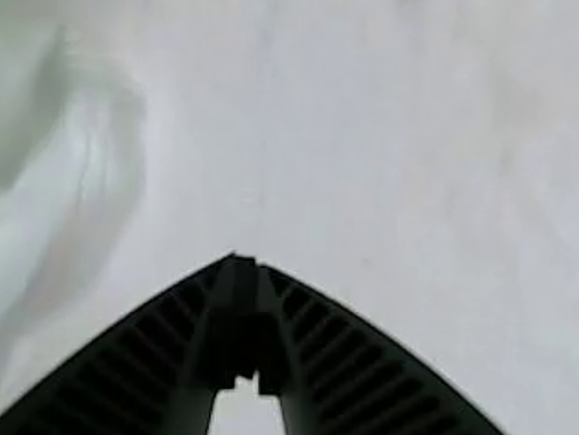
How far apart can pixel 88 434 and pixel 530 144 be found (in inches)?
4.65

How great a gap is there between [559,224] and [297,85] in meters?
0.067

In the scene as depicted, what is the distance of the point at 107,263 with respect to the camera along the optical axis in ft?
0.611

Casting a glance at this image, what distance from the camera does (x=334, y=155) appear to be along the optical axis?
6.99 inches

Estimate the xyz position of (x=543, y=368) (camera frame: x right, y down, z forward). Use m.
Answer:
(0.060, 0.035, 0.199)

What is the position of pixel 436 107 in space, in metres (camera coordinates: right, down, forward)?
(0.031, -0.023, 0.174)

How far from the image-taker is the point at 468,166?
17.9 centimetres

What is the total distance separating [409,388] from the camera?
10.3 cm

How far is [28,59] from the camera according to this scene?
0.166 meters

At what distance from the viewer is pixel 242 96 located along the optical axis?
172mm

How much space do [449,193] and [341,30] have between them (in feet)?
0.143

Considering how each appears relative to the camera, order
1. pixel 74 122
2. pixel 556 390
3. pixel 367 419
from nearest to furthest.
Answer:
1. pixel 367 419
2. pixel 74 122
3. pixel 556 390

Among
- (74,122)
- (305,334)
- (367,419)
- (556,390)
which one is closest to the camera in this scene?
(367,419)

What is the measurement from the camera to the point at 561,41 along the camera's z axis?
0.553 ft

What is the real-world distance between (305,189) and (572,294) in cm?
6.7

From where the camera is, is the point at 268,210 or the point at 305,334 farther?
the point at 268,210

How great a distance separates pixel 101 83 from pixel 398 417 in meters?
0.097

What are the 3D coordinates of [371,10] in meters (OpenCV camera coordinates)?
(0.017, -0.042, 0.166)

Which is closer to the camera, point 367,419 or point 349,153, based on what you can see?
point 367,419

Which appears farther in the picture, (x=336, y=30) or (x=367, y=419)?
(x=336, y=30)

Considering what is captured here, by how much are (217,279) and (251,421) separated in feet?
0.276

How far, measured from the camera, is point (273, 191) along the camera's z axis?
181 mm

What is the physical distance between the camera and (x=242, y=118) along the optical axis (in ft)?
0.571
